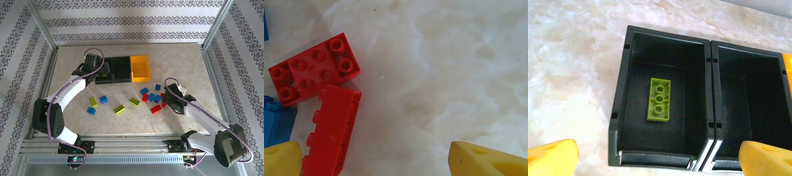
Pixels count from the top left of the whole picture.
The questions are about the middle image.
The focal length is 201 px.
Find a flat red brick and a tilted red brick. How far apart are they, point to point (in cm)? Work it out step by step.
Flat red brick: pixel (315, 70), depth ≈ 14.2 cm
Tilted red brick: pixel (333, 134), depth ≈ 12.6 cm
Gap across the image ≈ 4.4 cm
Depth gap = 14.2 − 12.6 = 1.6 cm
Distance = √(gap across the image² + depth gap²) = √(4.4² + 1.6²) = 4.7 cm
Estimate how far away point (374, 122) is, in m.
0.156
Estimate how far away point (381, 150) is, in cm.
15.4
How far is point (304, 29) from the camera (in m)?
0.168
